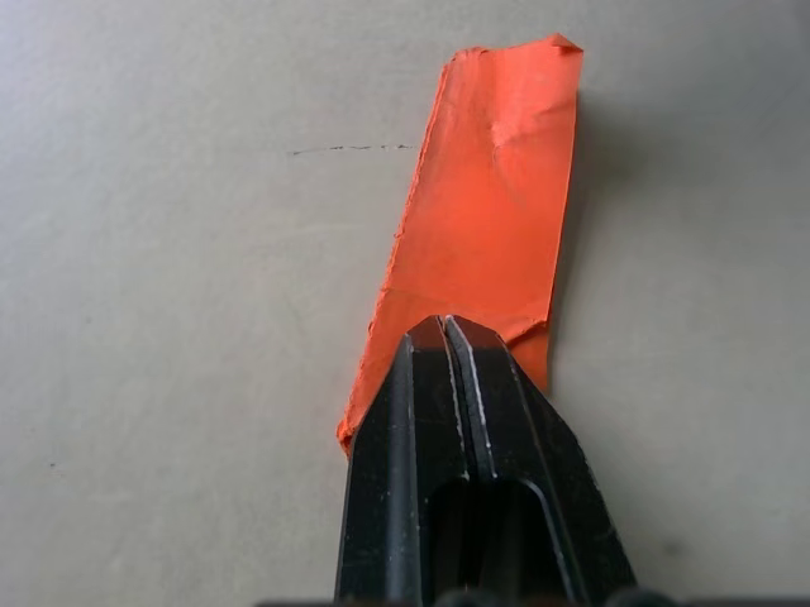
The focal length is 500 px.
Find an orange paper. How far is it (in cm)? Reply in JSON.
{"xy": [476, 243], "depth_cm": 11.7}
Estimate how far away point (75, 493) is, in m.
0.093
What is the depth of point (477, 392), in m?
0.068
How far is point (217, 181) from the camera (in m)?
0.129
